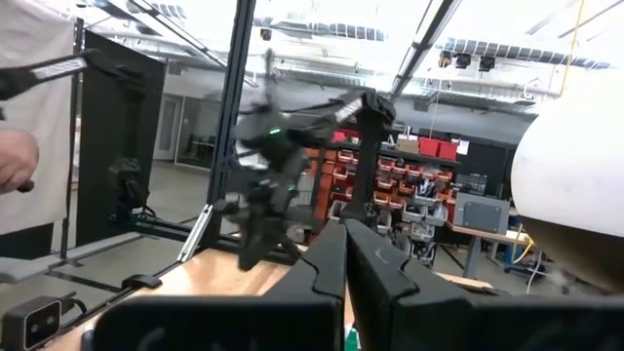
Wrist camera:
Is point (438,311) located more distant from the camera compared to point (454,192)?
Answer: No
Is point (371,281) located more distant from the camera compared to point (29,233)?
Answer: No
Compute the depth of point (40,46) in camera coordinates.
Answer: Approx. 6.7 feet
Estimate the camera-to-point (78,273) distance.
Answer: Approx. 7.0 feet
